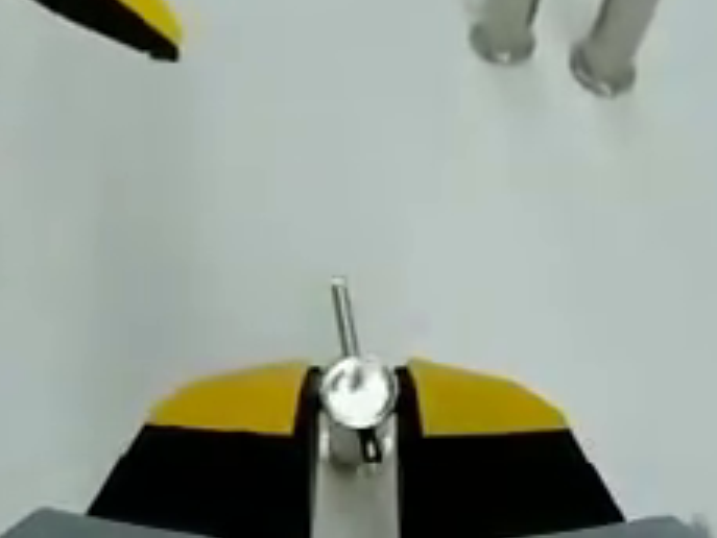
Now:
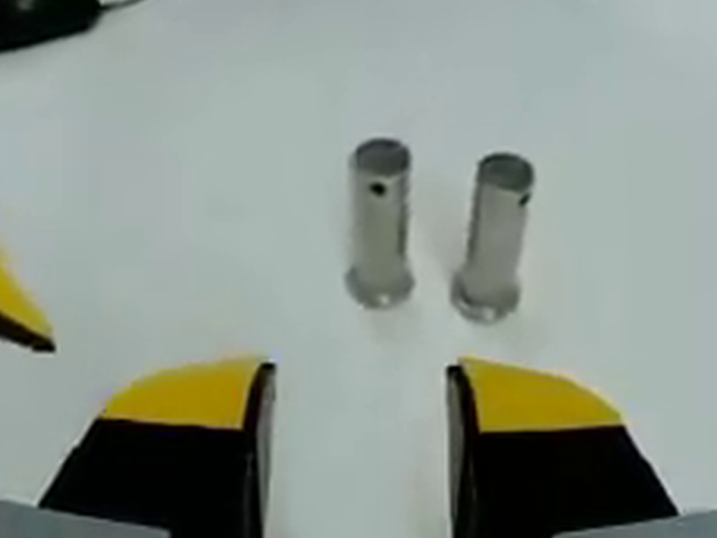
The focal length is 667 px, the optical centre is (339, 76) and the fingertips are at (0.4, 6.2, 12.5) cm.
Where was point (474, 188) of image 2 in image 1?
out of view
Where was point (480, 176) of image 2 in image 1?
out of view
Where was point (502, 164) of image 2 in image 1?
out of view
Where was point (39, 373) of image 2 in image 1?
[151, 100]
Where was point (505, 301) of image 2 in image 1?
[622, 80]
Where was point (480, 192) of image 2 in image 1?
out of view
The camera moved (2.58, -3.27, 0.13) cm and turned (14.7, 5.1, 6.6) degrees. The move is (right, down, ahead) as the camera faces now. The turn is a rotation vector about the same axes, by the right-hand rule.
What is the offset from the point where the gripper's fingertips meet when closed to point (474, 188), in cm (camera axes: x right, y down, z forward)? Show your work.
In image 1: out of view, so can't triangulate
Depth by eye ≈ 20.9 cm
Right of the camera = (x − centre x) × depth ÷ focal length = (474 − 339) × 20.9 ÷ 667 = 4.2 cm
Down from the camera = (y − centre y) × depth ÷ focal length = (188 − 76) × 20.9 ÷ 667 = 3.5 cm
From the fingertips = (right, down, depth) − fingertips = (4.2, 3.5, 20.9) − (0.4, 6.2, 12.5) = (3.8, -2.7, 8.4) cm
Between the fingers? no
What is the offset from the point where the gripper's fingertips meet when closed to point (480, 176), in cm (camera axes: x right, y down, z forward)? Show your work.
In image 1: out of view, so can't triangulate
Depth by eye ≈ 20.4 cm
Right of the camera ≈ 4.4 cm
Down from the camera ≈ 3.2 cm
From the fingertips = (right, down, depth) − fingertips = (4.4, 3.2, 20.4) − (0.4, 6.2, 12.5) = (4.0, -3.0, 7.9) cm
Between the fingers? no
